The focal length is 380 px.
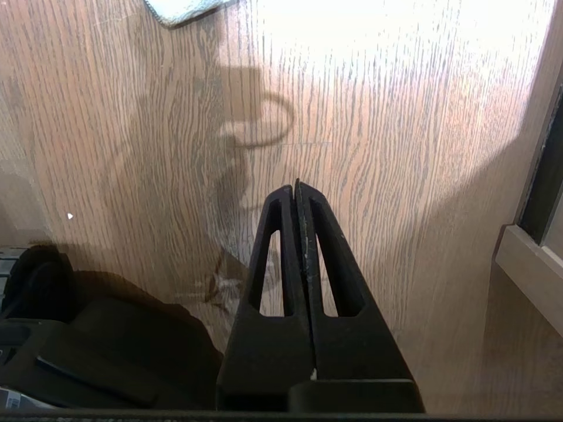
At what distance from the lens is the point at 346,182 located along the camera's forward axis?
477mm

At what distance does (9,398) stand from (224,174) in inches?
11.86

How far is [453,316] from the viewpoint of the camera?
567mm

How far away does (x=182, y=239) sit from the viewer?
0.506 m

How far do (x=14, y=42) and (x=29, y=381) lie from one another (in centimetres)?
34.2

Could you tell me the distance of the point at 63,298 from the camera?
1.611ft

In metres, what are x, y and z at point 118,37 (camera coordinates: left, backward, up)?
(0.173, -0.391, 0.183)

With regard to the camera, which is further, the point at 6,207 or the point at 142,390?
the point at 6,207

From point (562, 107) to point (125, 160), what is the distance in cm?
49.5

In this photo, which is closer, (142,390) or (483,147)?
(142,390)

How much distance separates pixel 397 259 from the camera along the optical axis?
0.524 m

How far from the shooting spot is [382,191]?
48.2cm

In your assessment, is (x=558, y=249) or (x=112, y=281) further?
(x=112, y=281)

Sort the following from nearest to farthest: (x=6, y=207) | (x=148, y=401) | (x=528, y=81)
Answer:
(x=148, y=401)
(x=528, y=81)
(x=6, y=207)

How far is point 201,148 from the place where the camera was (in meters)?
0.450

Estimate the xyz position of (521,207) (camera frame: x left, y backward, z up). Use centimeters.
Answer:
(-29.9, -48.3, 0.4)

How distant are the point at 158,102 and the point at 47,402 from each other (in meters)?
0.311

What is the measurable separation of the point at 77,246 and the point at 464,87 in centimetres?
52.4

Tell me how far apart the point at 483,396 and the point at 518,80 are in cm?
53.0

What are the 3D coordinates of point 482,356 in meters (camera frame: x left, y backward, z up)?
(-0.316, -0.609, -0.229)

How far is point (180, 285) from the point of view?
0.541 m

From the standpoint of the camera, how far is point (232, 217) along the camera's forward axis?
1.620ft

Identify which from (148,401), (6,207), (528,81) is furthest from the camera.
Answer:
(6,207)
